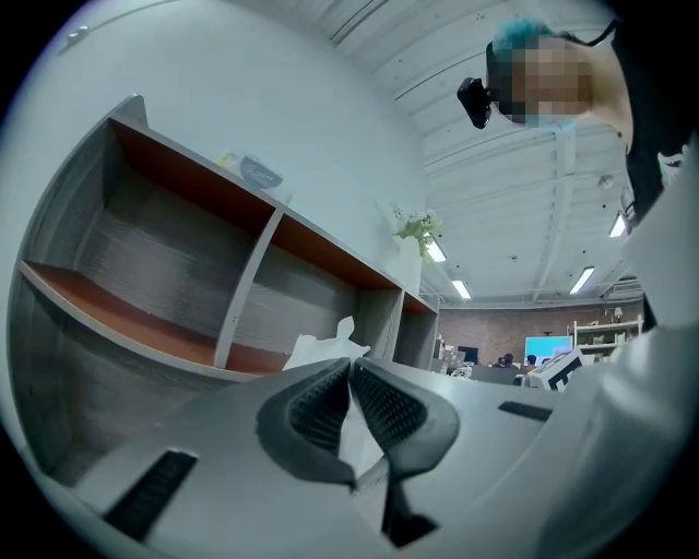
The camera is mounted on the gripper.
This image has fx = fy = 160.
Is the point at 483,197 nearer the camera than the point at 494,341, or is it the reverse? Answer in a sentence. Of the point at 483,197 and the point at 494,341, the shallower in depth is the point at 483,197.
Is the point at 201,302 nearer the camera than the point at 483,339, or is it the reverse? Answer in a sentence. Of the point at 201,302 and the point at 483,339, the shallower in depth is the point at 201,302.
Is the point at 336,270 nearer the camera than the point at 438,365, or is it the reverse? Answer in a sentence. Of the point at 336,270 and the point at 438,365, the shallower in depth is the point at 336,270.
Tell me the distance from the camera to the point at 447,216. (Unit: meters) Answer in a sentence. The picture puts the point at 447,216 at a depth of 1.92 m.
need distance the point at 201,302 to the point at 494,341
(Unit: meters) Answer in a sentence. From the point at 201,302 to the point at 494,341 it is 5.15 m.
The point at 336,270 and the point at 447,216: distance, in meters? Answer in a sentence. The straight-line distance between the point at 336,270 and the point at 447,216 is 2.20 m.
